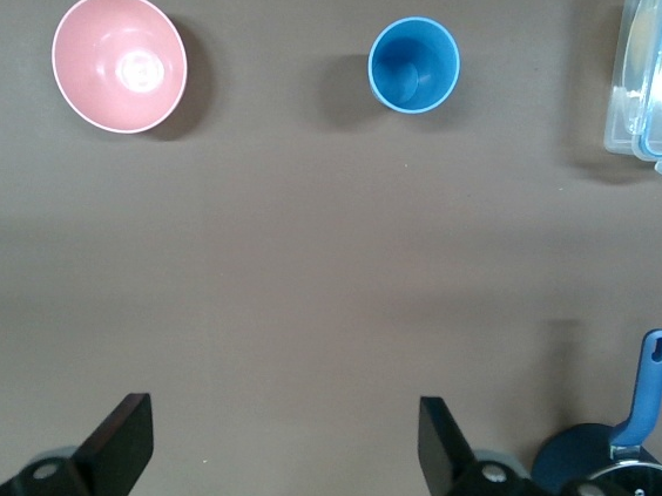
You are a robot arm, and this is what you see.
From where this photo was taken, how far away is pixel column 143, row 266?
1. 22 in
2. 10 in
Answer:
1
camera distance: pixel column 51, row 333 less than pixel column 429, row 80?
1. Yes
2. No
Answer:
2
Depth reading at pixel column 24, row 83?
1. 20 in
2. 12 in
3. 7 in
Answer:
1
What's the z-distance of pixel column 288, row 371 from the camera?
1. 111 in
2. 11 in
3. 51 in
4. 23 in
Answer:
4
Find the distance between pixel column 429, row 80 and pixel column 9, row 181.
1. 20 in
2. 10 in
Answer:
1
Camera distance of pixel column 512, row 225?
1. 22 in
2. 46 in
Answer:
1
Distance of pixel column 9, row 181 from camera < 40 in?
1. No
2. Yes
Answer:
2
What distance separates pixel column 51, row 333 from pixel column 512, row 225?
1. 45 in
2. 24 in
3. 6 in
4. 12 in
Answer:
2
